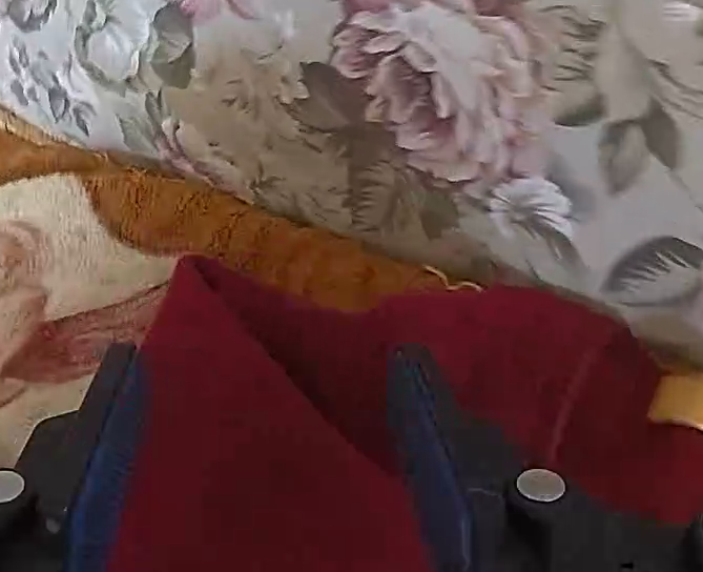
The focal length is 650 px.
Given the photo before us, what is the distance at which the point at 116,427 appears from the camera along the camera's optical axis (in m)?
0.10

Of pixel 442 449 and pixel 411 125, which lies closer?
pixel 442 449

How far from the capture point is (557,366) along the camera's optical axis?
0.22 m

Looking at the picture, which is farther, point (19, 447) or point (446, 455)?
point (19, 447)

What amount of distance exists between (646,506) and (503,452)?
0.13 m

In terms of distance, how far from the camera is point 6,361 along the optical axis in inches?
10.54

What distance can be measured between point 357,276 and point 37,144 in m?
0.26

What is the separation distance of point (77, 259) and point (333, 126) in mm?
151

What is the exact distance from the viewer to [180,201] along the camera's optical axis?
1.013ft

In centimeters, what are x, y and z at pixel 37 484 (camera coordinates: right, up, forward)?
(-4.1, -2.8, 7.8)

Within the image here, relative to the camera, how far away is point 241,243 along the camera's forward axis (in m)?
0.29

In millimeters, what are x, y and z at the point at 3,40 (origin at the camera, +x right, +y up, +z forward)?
(-221, 154, 349)

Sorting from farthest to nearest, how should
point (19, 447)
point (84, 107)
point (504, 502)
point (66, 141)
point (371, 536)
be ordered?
point (66, 141) > point (84, 107) > point (19, 447) > point (371, 536) > point (504, 502)

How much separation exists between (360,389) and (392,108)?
0.327 feet

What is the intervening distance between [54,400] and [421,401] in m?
0.20

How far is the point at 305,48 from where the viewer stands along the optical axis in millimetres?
234

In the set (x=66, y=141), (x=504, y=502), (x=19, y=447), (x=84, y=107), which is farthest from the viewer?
(x=66, y=141)

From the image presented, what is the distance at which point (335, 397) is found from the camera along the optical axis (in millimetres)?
204

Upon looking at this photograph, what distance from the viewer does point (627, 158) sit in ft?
0.62

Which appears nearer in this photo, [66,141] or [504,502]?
[504,502]

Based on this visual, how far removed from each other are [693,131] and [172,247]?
0.23 metres

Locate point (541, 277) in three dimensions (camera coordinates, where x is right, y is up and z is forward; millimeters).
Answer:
(72, 2, 239)

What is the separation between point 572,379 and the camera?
0.21m
